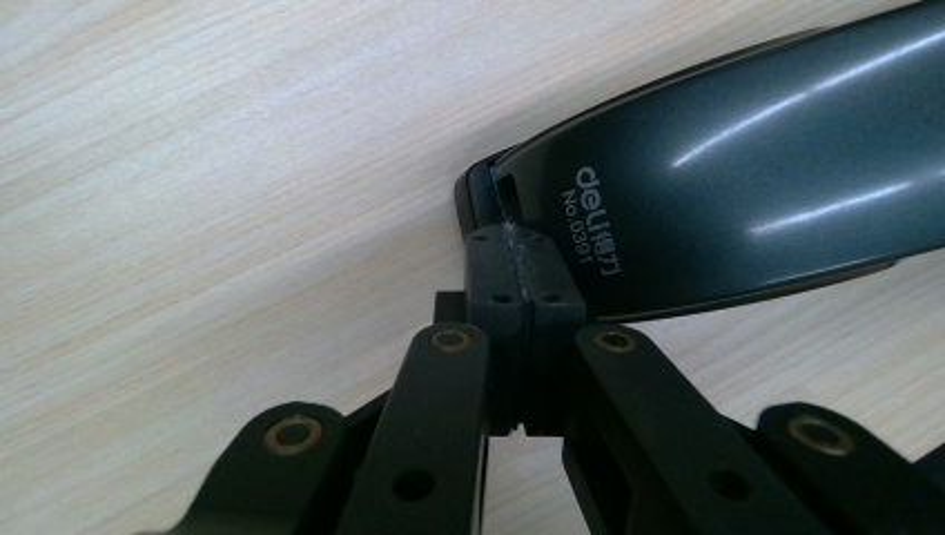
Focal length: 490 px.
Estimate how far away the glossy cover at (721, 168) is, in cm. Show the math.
True size ≈ 4.0 cm
Opposite edges: (693, 72), (759, 297)
Size in pixels = sqrt((759 - 693)^2 + (297 - 72)^2) = 234 px
Distance from the camera = focal length * true size / size in pixels = 490 * 4.0 / 234 = 8.4 cm
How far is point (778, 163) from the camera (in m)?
0.08
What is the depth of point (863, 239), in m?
0.08
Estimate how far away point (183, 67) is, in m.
0.13
